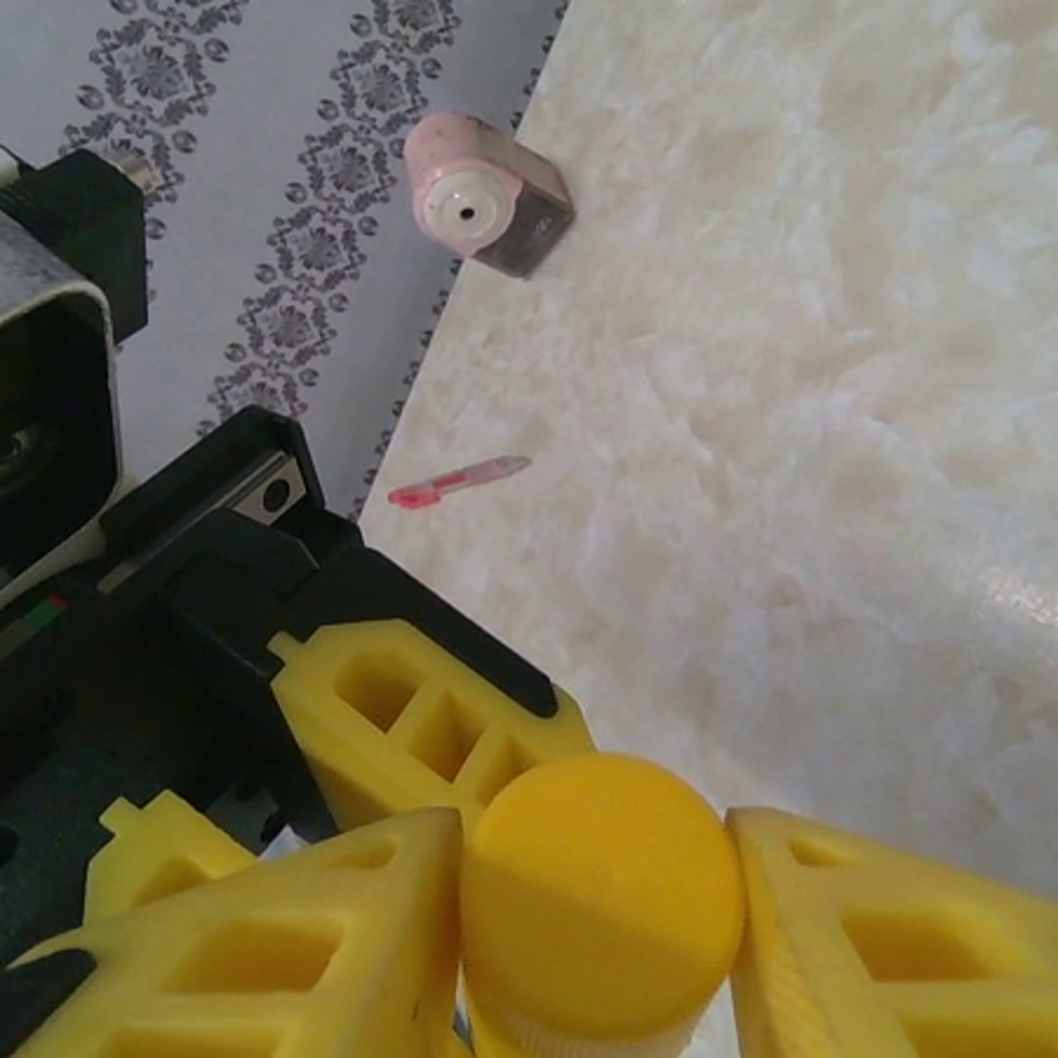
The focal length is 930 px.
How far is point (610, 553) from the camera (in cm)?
44.7
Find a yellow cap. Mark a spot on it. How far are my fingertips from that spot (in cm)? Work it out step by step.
Where the fingertips would meet: at (594, 852), depth ≈ 9.3 cm
Yellow cap: at (600, 868), depth ≈ 8.1 cm
Forward = object depth - fingertip depth = 8.1 - 9.3 = -1.2 cm
Right of the fingertips ≈ 0.0 cm
Down from the fingertips ≈ -0.3 cm
Distance = sqrt(forward^2 + right^2 + down^2) = sqrt((-1.2)^2 + 0.0^2 + (-0.3)^2) = 1.2 cm
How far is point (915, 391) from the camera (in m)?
0.340
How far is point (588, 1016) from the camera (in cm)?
7.4
